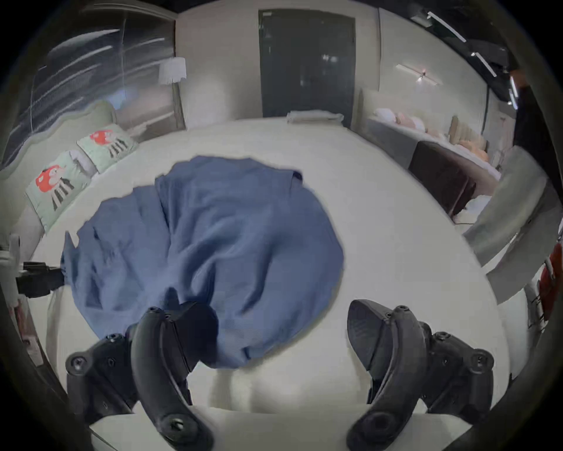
The surface at 196,126 is at a depth of 2.255 meters.
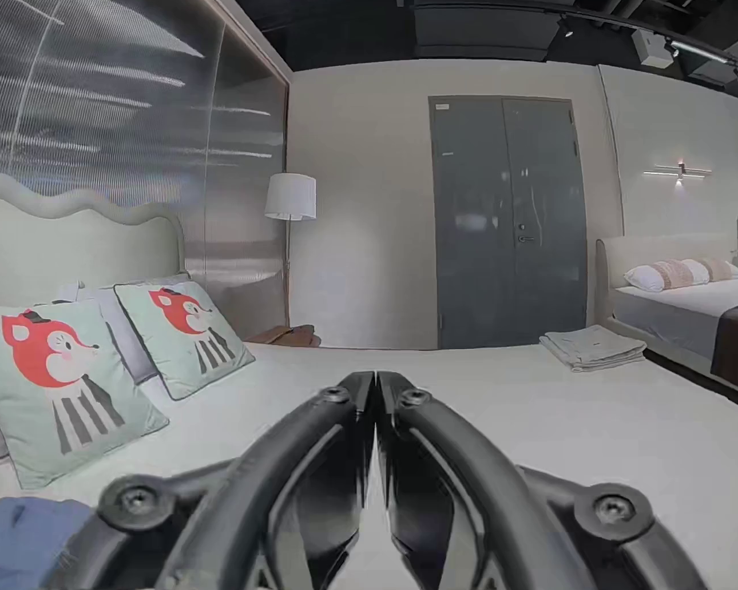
The surface at 563,155 is at a depth of 2.470 meters.
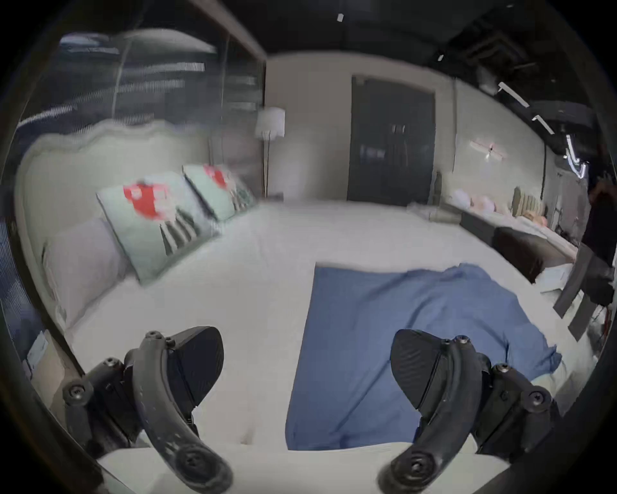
The surface at 414,120 is at a depth of 2.149 meters.
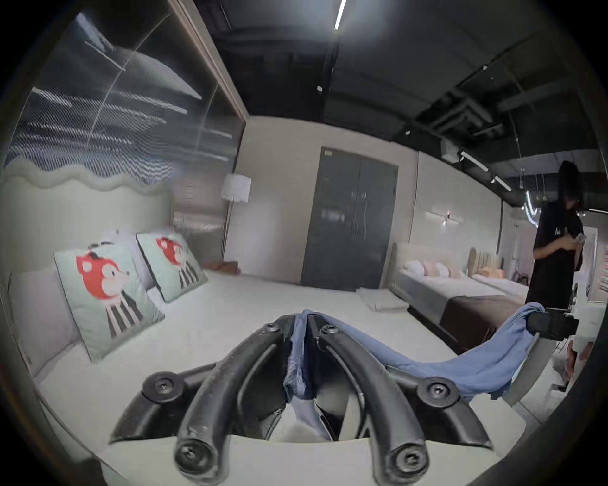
The surface at 433,162 is at a depth of 2.834 meters.
